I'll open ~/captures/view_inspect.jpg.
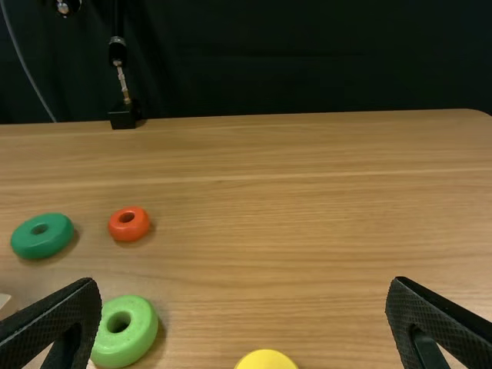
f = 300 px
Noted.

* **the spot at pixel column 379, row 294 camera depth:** 10.1 in.
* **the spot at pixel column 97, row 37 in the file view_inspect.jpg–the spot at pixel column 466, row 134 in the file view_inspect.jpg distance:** 28.5 in.
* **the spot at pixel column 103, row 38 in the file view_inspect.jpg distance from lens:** 24.0 in.
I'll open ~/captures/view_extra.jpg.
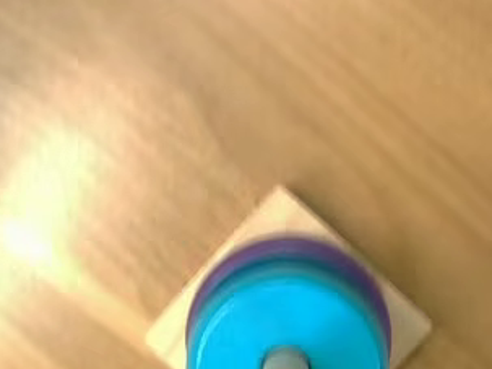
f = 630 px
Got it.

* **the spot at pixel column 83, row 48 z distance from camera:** 10.8 in.
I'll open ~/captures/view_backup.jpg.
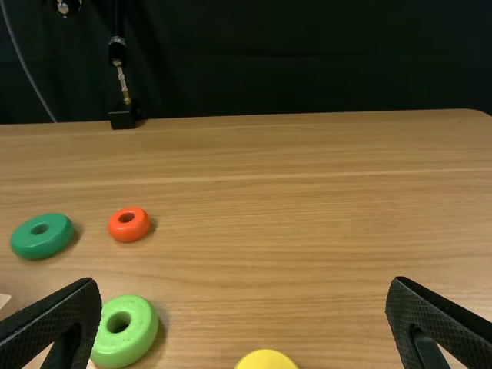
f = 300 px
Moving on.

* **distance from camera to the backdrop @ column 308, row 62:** 24.8 in.
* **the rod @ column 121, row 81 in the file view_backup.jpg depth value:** 22.4 in.
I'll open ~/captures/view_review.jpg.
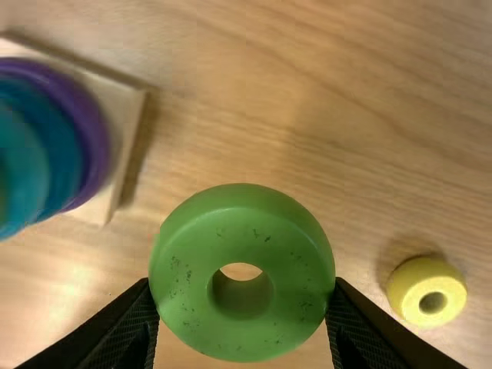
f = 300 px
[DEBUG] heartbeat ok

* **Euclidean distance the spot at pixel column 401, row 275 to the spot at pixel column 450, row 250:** 1.5 in.
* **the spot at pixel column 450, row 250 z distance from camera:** 8.0 in.
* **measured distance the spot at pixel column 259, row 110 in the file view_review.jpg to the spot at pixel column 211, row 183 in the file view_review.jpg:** 2.1 in.
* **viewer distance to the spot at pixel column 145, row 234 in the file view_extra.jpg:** 10.7 in.
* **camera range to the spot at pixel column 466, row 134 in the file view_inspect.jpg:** 19.7 in.
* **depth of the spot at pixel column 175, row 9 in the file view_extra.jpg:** 10.8 in.
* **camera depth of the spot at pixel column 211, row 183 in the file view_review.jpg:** 7.4 in.
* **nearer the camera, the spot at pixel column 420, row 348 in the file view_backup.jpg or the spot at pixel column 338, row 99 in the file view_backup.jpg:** The spot at pixel column 420, row 348 in the file view_backup.jpg.
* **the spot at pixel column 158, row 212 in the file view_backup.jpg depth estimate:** 14.2 in.
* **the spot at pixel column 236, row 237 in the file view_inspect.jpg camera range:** 12.6 in.
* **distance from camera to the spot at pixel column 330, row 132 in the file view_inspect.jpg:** 20.7 in.
